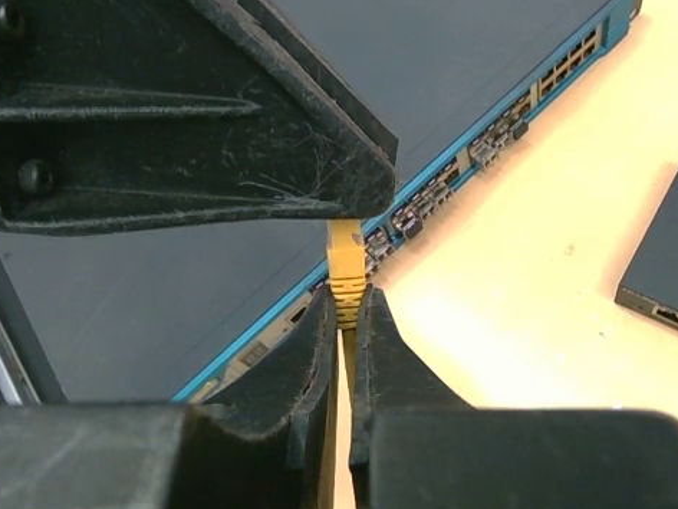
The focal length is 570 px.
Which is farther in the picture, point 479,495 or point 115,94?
point 115,94

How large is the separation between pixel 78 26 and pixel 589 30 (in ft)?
1.109

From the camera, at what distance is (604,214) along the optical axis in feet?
1.097

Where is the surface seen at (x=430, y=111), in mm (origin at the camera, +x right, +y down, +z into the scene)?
(58, -91, 356)

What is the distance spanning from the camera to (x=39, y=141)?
0.107m

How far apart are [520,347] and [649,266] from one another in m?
0.081

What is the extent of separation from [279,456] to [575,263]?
1.037 ft

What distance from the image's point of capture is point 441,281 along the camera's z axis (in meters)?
0.350

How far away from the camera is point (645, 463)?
31mm

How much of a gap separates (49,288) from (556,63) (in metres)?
0.367

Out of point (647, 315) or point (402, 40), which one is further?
point (402, 40)

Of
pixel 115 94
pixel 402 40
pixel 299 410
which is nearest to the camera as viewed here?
pixel 299 410

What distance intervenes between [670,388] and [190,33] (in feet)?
0.944

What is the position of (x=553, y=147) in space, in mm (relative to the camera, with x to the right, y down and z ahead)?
(142, -71, 366)

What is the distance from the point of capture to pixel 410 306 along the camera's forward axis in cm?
34.9

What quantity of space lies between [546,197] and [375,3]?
0.641ft

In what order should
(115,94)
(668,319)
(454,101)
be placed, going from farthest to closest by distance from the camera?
(454,101), (668,319), (115,94)

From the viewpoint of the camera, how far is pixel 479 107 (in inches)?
13.57

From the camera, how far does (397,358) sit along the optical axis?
9.7cm

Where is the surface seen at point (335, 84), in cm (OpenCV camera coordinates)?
(-0.1, -4.1, 13.5)

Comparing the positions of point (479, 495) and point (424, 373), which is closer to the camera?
point (479, 495)

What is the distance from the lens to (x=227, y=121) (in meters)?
0.113

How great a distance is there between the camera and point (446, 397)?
0.081 m
